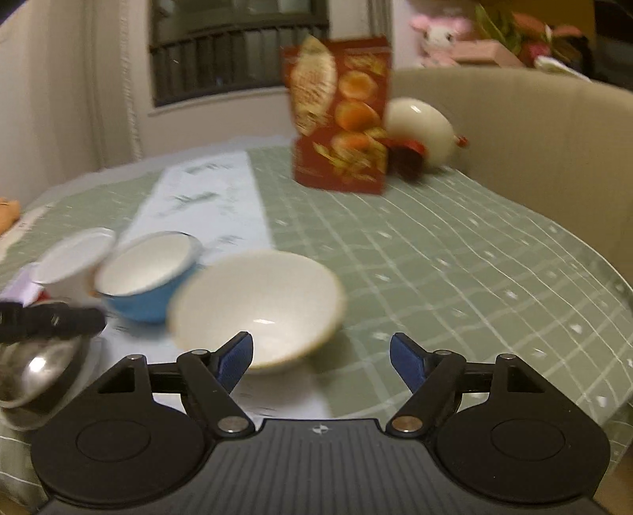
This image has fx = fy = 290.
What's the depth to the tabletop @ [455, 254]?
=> 15.9 in.
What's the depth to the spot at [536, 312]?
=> 11.4 in.
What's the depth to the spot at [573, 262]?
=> 14.3 in.
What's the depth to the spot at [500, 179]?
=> 23.6 in.
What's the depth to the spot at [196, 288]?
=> 10.7 in.
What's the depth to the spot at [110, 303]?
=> 10.1 in.
